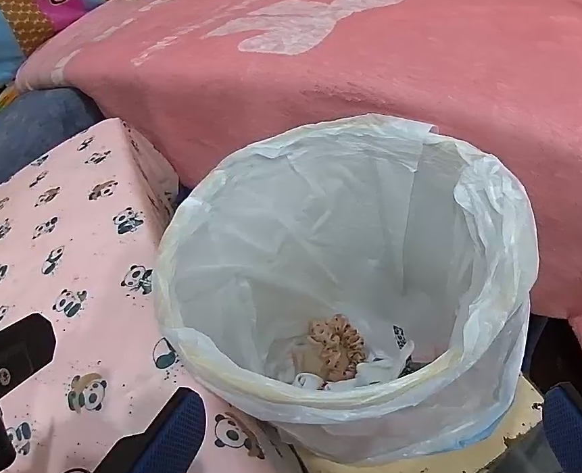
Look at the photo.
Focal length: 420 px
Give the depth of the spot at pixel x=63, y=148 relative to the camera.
20.8in
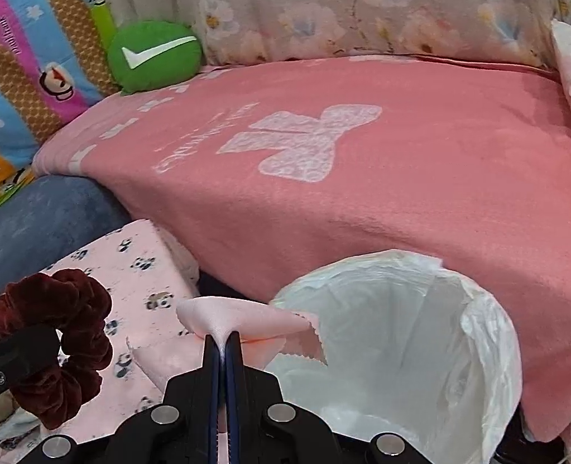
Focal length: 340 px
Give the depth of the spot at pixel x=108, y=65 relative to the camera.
42.3in
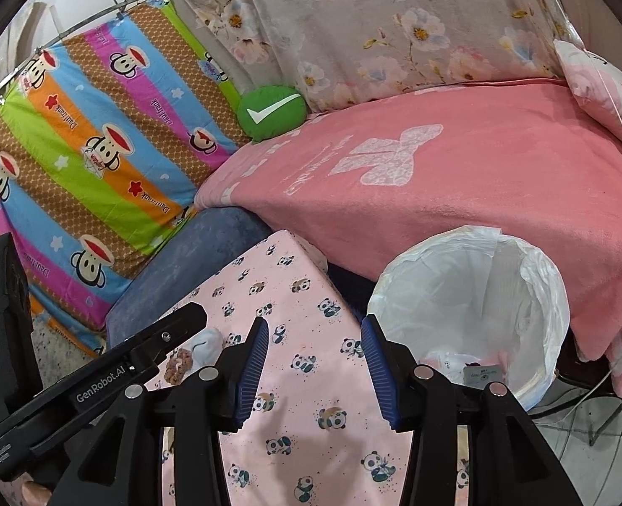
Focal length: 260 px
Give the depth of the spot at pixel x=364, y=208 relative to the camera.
18.3in
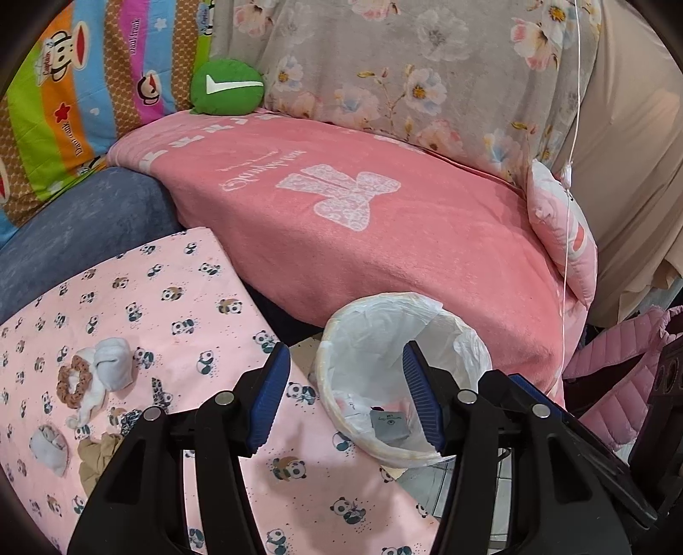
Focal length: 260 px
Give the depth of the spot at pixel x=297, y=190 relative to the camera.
19.7in
